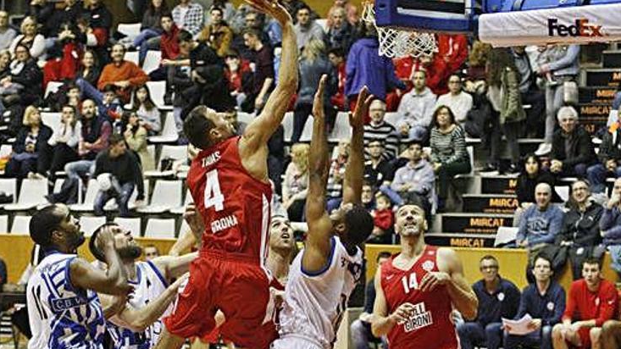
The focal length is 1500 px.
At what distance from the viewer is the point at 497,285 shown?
1426cm

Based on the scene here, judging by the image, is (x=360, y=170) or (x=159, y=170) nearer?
(x=360, y=170)

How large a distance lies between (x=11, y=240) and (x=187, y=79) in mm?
3162

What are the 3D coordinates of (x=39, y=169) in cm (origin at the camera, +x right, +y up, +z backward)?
(-359, 6, -1978)

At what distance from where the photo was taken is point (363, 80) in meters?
17.6

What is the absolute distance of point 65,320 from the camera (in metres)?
7.38

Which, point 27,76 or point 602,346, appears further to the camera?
point 27,76

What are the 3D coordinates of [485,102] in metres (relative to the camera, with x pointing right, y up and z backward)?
(2.01, 0.83, -17.27)

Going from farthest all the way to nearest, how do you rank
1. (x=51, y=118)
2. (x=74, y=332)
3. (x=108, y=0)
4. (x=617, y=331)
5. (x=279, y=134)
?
(x=108, y=0) > (x=51, y=118) > (x=279, y=134) > (x=617, y=331) > (x=74, y=332)

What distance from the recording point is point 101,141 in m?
19.3

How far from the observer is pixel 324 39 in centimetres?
1847

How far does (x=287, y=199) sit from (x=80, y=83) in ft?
15.7

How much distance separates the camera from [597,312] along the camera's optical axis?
44.9 feet

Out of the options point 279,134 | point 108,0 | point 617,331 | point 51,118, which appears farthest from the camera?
point 108,0

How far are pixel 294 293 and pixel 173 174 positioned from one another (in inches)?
452

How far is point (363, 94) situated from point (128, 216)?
1092 centimetres

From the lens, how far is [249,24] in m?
19.8

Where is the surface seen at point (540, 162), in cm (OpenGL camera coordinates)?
(245, 13, -1595)

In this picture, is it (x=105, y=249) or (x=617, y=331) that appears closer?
(x=105, y=249)

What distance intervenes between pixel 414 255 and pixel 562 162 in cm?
774

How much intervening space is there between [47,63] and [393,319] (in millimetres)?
14109

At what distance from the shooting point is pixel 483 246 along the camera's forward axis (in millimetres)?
16337

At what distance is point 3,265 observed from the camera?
17.1 meters
